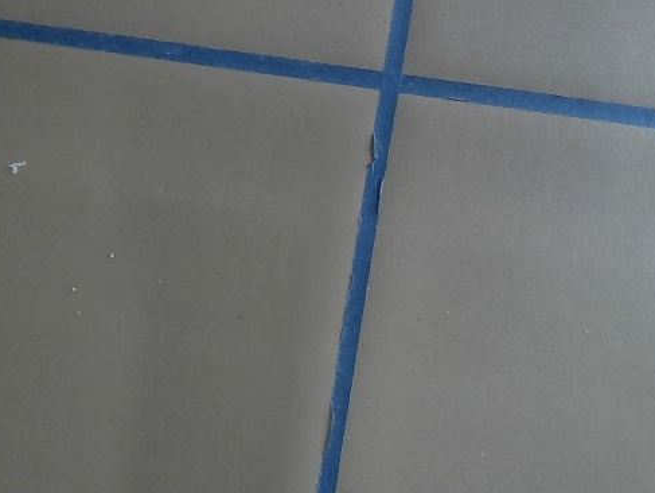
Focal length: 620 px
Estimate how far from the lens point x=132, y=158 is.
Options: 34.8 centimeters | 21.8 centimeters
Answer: 34.8 centimeters
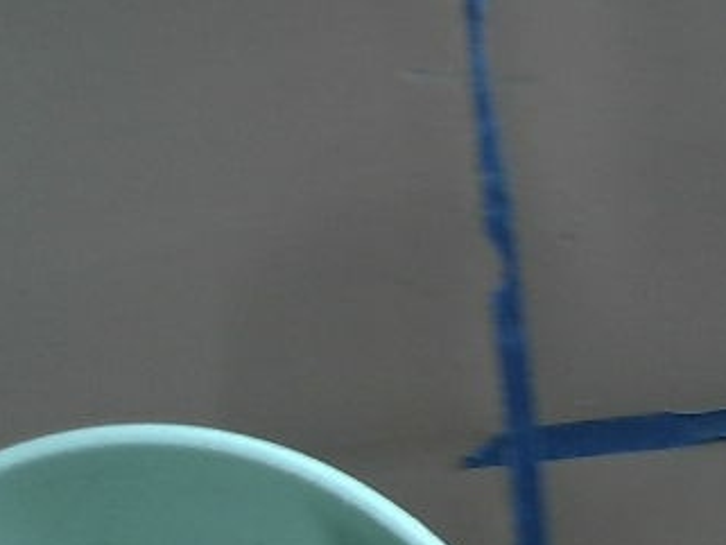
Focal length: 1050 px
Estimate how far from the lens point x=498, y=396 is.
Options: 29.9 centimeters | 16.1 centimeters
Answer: 29.9 centimeters
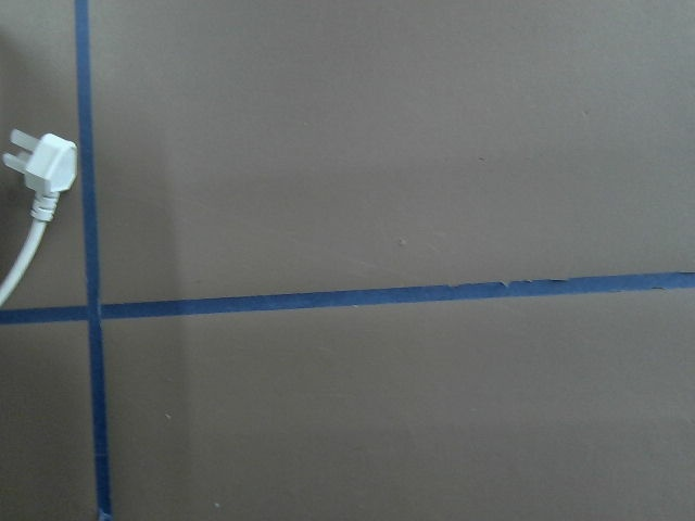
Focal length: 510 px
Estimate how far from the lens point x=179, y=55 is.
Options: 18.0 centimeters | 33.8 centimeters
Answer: 33.8 centimeters
